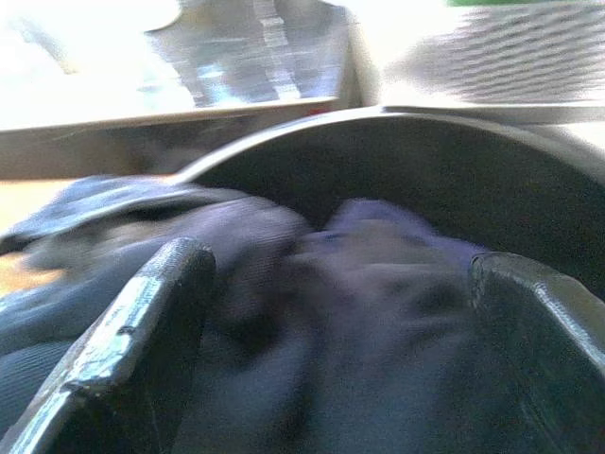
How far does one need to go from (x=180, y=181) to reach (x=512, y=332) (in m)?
0.20

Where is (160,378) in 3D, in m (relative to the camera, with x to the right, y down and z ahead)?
(-0.026, 0.026, 0.066)

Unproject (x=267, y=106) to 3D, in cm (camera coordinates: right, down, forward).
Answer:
(-4.2, -12.0, 38.1)

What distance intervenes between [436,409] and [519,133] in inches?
6.54

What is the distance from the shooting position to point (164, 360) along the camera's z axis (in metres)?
0.07

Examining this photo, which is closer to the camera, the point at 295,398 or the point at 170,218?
the point at 295,398

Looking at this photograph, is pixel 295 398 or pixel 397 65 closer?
pixel 295 398

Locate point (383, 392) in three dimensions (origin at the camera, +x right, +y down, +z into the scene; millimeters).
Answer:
(19, 44, 102)

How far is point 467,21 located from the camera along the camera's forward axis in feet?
0.56

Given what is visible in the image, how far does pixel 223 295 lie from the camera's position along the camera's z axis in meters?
0.11

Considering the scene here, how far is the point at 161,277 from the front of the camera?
0.08 metres

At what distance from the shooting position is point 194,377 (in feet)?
0.27

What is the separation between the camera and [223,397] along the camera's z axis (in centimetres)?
9.2

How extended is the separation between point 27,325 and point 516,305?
0.12 meters

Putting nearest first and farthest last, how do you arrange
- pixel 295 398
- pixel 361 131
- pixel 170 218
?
1. pixel 295 398
2. pixel 170 218
3. pixel 361 131

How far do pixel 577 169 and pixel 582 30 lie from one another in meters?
0.07

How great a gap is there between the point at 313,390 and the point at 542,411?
0.174ft

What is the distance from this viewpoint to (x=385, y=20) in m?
0.20

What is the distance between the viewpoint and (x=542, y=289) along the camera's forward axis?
0.07m

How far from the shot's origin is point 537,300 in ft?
0.24

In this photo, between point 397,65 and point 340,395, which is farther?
point 397,65

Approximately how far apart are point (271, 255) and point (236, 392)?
4.5 centimetres

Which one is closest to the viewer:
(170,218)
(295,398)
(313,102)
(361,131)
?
(295,398)
